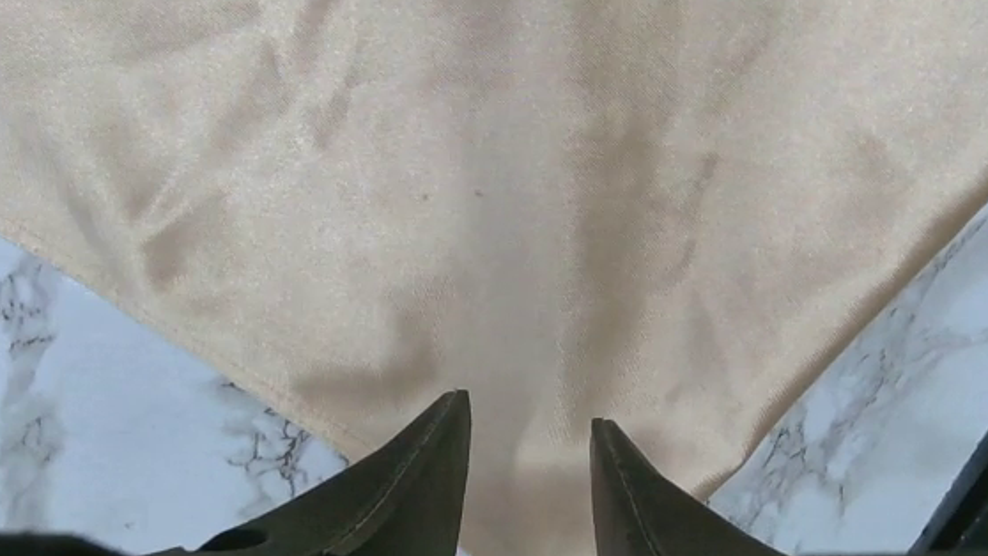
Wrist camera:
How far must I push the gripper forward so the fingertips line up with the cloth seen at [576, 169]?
Approximately 6.5cm.
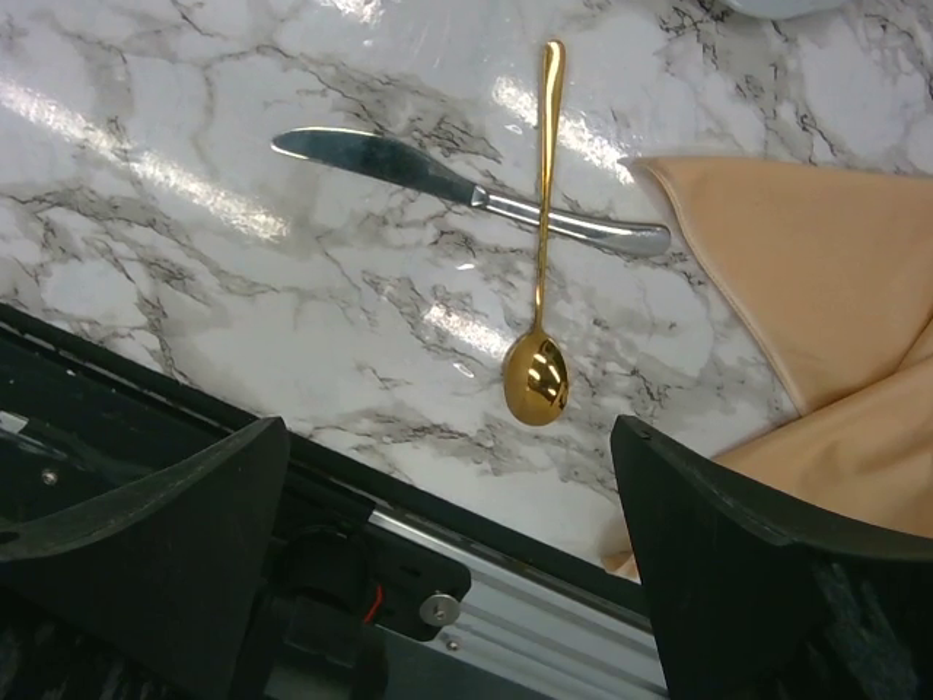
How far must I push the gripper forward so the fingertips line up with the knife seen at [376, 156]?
Approximately 19.8cm.
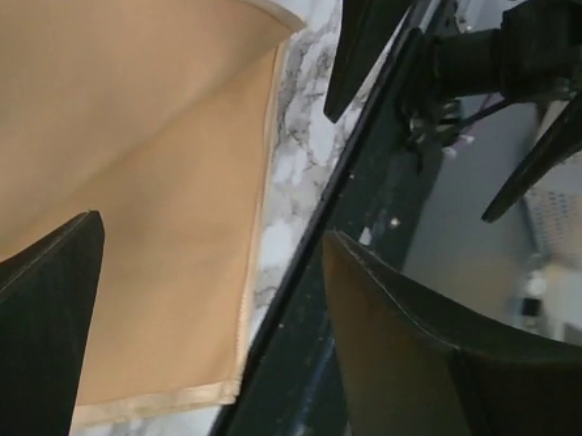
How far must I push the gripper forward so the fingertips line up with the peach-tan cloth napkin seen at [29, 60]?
Approximately 9.2cm.
